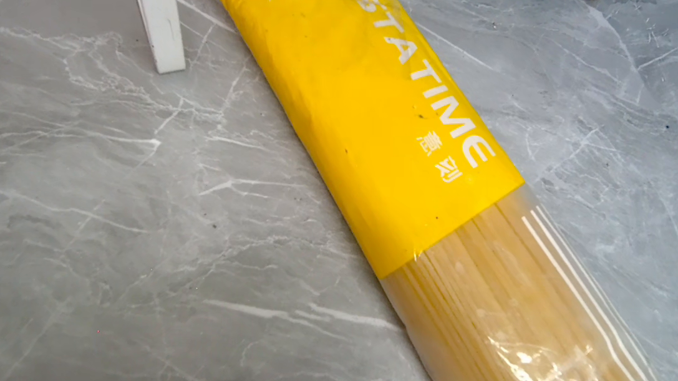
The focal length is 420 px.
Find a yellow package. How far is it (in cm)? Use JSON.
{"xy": [518, 333], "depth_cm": 15.8}
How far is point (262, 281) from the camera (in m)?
0.171
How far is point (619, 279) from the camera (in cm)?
21.9
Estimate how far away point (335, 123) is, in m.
0.178
